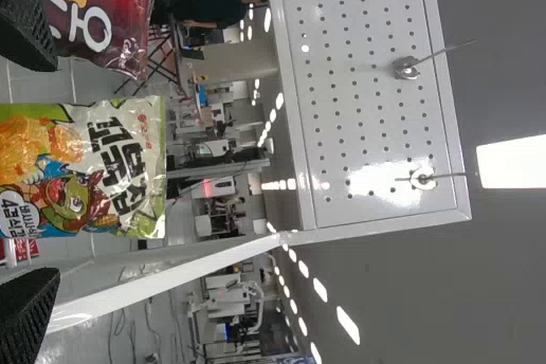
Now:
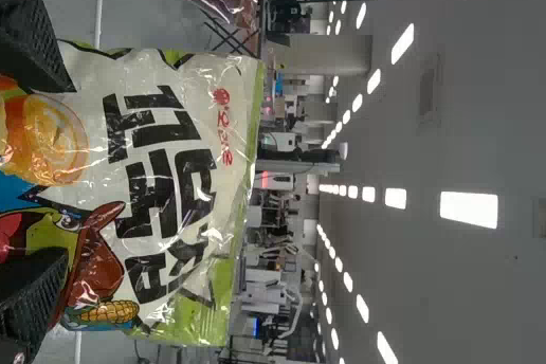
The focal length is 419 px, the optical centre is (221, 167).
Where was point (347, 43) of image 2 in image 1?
[258, 47]
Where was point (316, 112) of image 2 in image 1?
[244, 116]
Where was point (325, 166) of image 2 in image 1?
[256, 163]
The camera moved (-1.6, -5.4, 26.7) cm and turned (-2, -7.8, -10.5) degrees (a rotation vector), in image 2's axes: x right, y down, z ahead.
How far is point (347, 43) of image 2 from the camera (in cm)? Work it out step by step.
Match in image 1: (258, 47)
Lens distortion: small
With the camera's turn undone = (258, 47) rotated by (2, 7.8, 10.5) degrees = (341, 42)
Disparity in x = 341 - 347 = -6 px, too small to triangulate
Depth by eye ≈ 613.3 cm
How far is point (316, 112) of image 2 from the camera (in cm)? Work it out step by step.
Match in image 1: (244, 116)
Lens distortion: small
With the camera's turn undone = (244, 116) rotated by (2, 7.8, 10.5) degrees = (313, 111)
Disparity in x = 313 - 316 = -3 px, too small to triangulate
Depth by eye ≈ 686.6 cm
